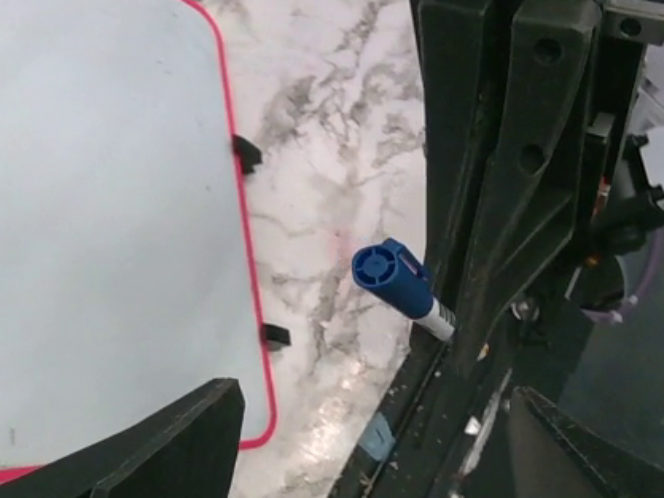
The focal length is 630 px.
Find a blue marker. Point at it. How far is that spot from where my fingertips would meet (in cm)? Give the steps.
Where the fingertips would meet: pixel (367, 403), depth ~ 14.9 cm
Blue marker: pixel (384, 269), depth ~ 15.0 cm
Forward = object depth - fingertip depth = 15.0 - 14.9 = 0.1 cm
Right of the fingertips ~ 0.4 cm
Down from the fingertips ~ -3.2 cm
Straight-line distance = sqrt(forward**2 + right**2 + down**2) = sqrt(0.1**2 + 0.4**2 + (-3.2)**2) = 3.2 cm
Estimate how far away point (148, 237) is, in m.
0.390
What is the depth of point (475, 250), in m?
0.208
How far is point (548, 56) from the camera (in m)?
0.174
